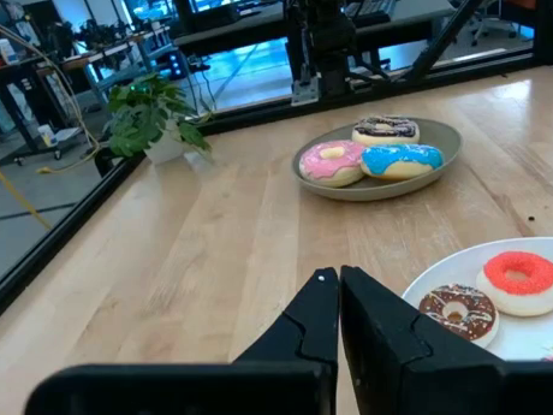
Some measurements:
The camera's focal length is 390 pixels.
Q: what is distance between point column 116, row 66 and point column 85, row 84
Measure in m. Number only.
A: 0.33
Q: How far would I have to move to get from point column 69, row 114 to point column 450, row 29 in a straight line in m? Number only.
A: 3.87
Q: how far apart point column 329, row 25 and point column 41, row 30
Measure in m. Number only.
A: 3.93
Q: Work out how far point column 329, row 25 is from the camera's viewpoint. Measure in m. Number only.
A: 0.63
